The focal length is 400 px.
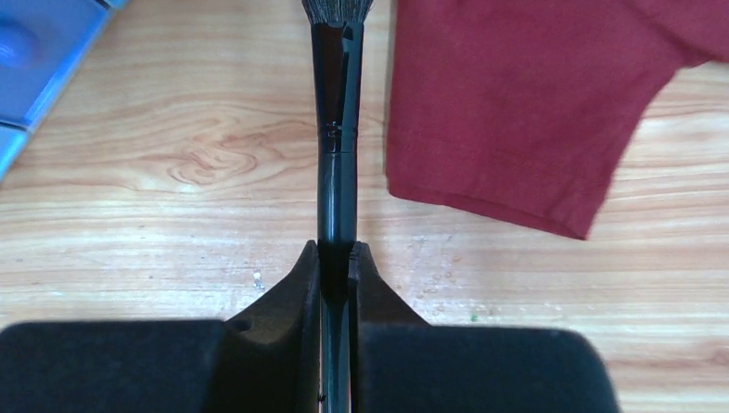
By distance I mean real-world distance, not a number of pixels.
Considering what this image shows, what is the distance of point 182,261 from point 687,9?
0.270 meters

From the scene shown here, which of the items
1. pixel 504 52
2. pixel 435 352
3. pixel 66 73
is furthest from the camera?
pixel 66 73

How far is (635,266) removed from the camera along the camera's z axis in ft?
0.661

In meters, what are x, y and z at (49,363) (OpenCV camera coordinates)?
(-0.025, 0.012, 0.031)

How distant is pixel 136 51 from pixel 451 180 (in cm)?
17.4

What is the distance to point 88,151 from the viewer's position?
8.00 inches

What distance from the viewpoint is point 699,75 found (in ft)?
0.659

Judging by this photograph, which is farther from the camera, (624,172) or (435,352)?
(624,172)

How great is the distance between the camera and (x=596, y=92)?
0.188 meters

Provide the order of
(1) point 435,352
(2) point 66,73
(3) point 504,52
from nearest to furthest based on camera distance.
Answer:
(1) point 435,352
(3) point 504,52
(2) point 66,73

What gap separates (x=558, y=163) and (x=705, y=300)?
0.336 feet

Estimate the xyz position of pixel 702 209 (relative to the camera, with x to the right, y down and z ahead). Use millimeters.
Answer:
(169, 1, 201)

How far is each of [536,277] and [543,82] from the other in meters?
0.094

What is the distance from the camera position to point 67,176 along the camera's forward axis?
0.667ft

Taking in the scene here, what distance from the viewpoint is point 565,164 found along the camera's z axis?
19.3cm

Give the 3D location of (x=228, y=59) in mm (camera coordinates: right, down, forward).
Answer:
(-70, -76, 203)

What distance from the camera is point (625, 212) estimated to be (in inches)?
7.94

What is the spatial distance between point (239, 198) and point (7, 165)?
122 mm

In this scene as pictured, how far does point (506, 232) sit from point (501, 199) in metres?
0.018

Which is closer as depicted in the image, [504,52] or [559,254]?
[504,52]

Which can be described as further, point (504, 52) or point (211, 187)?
point (211, 187)

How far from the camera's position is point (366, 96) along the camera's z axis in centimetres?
20.2

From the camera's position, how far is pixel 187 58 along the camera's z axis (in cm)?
20.3
